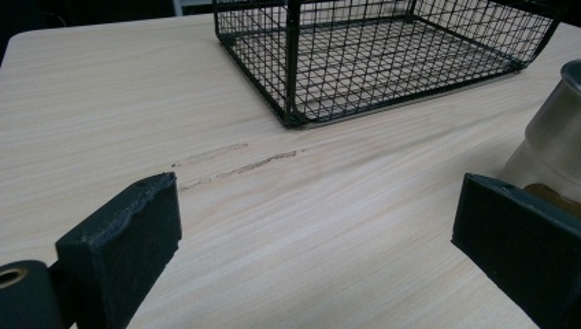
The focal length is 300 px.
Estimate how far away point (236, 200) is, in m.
0.188
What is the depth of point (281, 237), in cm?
17.0
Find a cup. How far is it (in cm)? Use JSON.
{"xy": [558, 137], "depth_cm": 15.2}
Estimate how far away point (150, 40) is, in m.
0.372
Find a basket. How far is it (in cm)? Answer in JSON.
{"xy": [384, 56], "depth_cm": 36.3}
